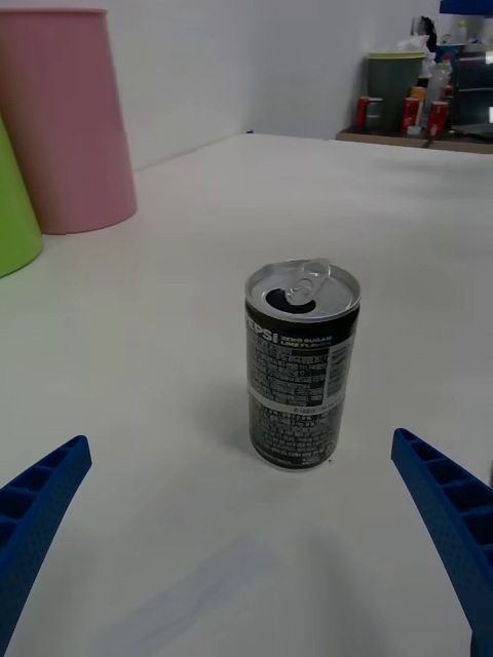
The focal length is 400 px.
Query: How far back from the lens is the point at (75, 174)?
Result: 46.2 centimeters
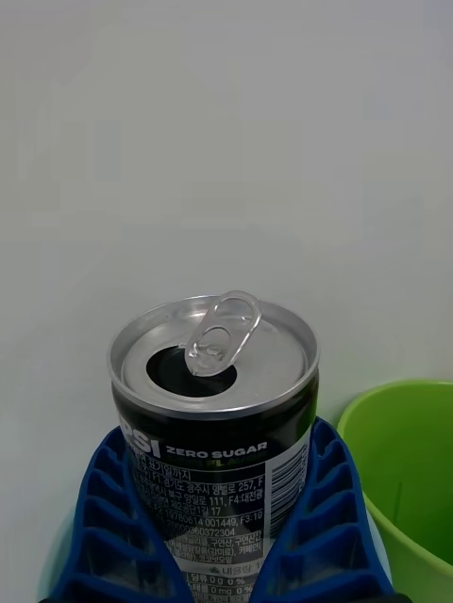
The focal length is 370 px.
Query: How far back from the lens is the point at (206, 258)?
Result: 22.5 centimeters
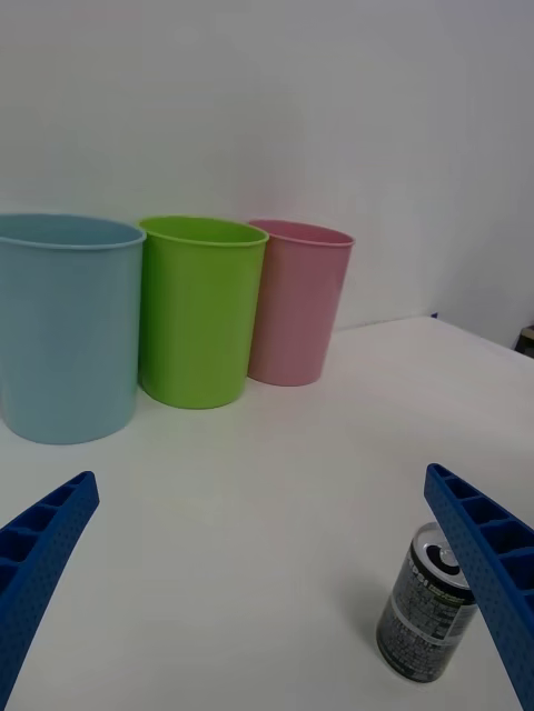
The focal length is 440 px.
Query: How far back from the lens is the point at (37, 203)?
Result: 50.1 centimeters
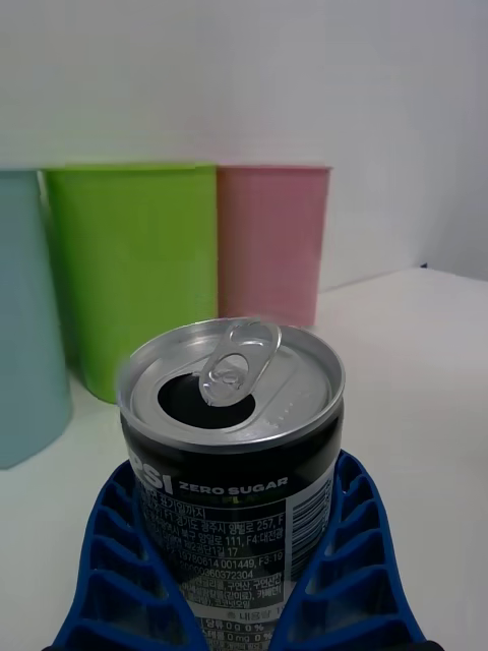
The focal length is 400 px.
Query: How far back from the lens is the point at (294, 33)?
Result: 52.1 centimeters
